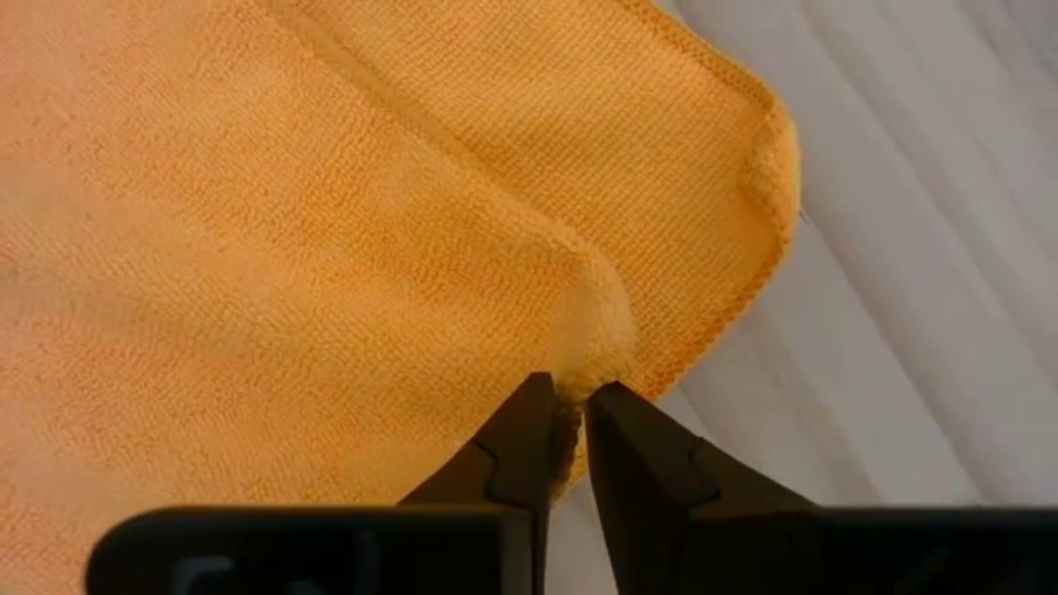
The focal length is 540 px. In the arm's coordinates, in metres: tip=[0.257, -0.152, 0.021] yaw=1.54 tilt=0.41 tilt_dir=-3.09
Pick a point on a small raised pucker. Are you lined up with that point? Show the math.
Small raised pucker: at (590, 337)
Where the gripper would land: (578, 390)
Gap right in the image ≈ 0.003 m
Gap up in the image ≈ 0.010 m
Image right, in the arm's axes = (cos(yaw), sin(yaw)) = (cos(1.54), sin(1.54)) = (0.031, 1.000)
Image up, in the arm's axes = (-sin(yaw), cos(yaw)) = (-1.000, 0.031)
Move = gap right · image right + gap up · image up = 0.003 · (0.031, 1.000) + 0.010 · (-1.000, 0.031) = (-0.010, 0.003) m
New position = tip + move = (0.257, -0.152) + (-0.010, 0.003) = (0.247, -0.149) m
Length of the move = √((-0.010)² + 0.003²) = 0.010 m
Lined up (within 0.02 m)? 0.010 < 0.02, so yes
